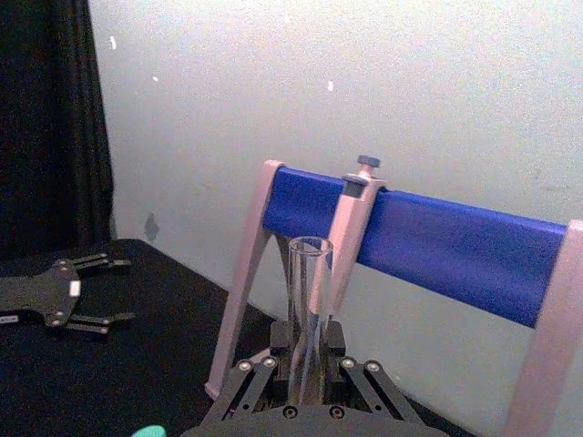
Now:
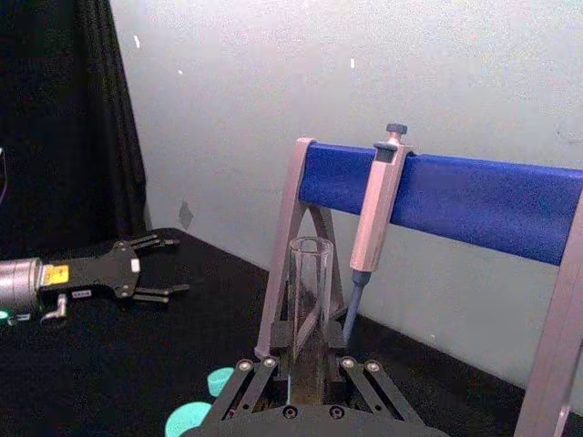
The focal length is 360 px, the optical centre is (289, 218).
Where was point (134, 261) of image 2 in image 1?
[74, 284]
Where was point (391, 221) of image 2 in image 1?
[357, 260]
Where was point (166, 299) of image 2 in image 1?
[105, 330]
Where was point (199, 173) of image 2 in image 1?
[167, 185]
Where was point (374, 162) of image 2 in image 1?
[343, 195]
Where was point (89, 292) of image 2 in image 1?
[15, 318]
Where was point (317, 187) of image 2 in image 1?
[282, 214]
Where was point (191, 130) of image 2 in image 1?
[162, 140]
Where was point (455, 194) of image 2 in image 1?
[426, 237]
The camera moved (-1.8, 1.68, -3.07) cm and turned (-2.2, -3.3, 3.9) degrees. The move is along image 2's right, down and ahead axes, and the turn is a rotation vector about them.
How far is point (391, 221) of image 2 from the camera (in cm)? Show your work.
Match in image 1: (357, 260)
Lens distortion: small
Without the rotation = (357, 260) rotated by (2.2, 3.3, -3.9) degrees = (381, 241)
Disparity in y = 241 − 221 = 20 px
Pixels from centre = 241 − 218 = 23 px
Depth = (focal length × move down − pixels from centre × move ahead) ÷ disparity = (360 × 1.68 − 23 × (-3.07)) ÷ 20 = (604.8 − (-70.61)) ÷ 20 = 675.41 ÷ 20 = 33.8 cm
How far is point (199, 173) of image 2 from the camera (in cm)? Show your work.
Match in image 1: (167, 185)
Lens distortion: small
Without the rotation = (167, 185) rotated by (2.2, 3.3, -3.9) degrees = (187, 179)
Disparity in x = 187 − 199 = -12 px
Pixels from centre = 187 − 289 = -102 px
Depth = (focal length × move right − pixels from centre × move ahead) ÷ disparity = (360 × (-1.8) − (-102) × (-3.07)) ÷ (-12) = (-648 − 313.14) ÷ (-12) = -961.14 ÷ (-12) = 80.1 cm
